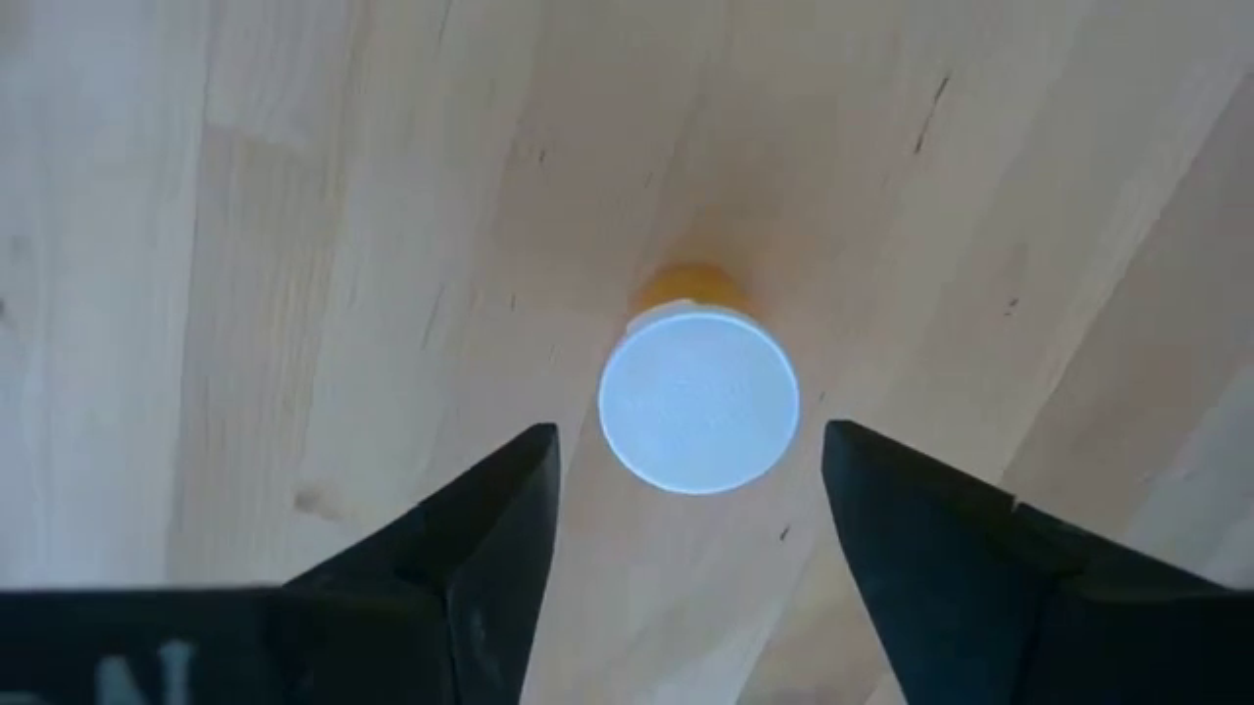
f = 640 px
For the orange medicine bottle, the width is five centimetres.
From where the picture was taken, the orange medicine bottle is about fourteen centimetres away.
